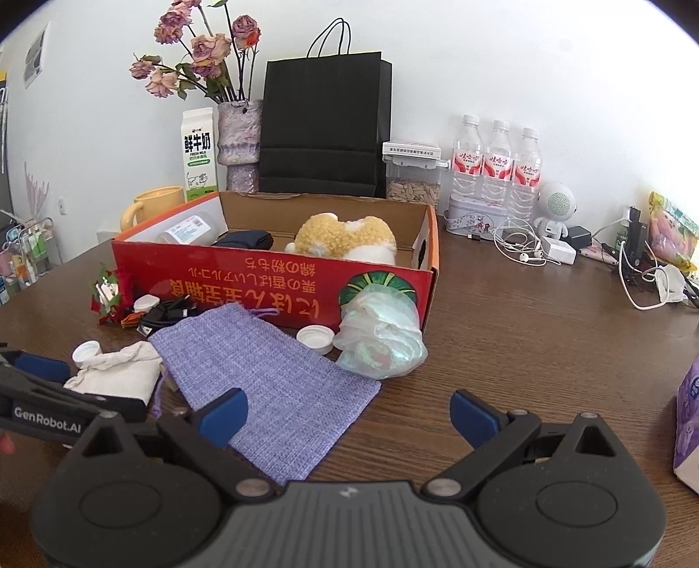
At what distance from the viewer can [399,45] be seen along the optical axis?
49.5 centimetres

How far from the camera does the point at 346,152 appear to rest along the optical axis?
1.813 feet

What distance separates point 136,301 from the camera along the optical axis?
0.278 metres

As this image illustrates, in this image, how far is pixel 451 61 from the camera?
19.08 inches

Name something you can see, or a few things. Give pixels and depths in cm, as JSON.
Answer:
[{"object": "flowers", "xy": [196, 57], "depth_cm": 42.2}]

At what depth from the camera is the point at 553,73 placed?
1.376 feet

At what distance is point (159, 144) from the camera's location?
2.546 ft

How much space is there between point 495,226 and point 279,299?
0.430m

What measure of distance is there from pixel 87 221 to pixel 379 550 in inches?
64.21

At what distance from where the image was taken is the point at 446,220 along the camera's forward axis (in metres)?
0.592

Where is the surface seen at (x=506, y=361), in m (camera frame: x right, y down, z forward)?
(0.132, 0.039, 0.251)

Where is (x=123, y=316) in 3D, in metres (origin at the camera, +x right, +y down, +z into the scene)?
(-0.227, 0.002, 0.269)

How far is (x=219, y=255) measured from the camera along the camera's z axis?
248 mm

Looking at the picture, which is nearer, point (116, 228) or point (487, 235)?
point (487, 235)

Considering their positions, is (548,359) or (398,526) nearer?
(398,526)

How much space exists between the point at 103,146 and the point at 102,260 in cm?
87.9

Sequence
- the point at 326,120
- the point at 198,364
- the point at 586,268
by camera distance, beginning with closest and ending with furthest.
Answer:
the point at 198,364 → the point at 586,268 → the point at 326,120

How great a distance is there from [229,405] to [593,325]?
1.267 feet
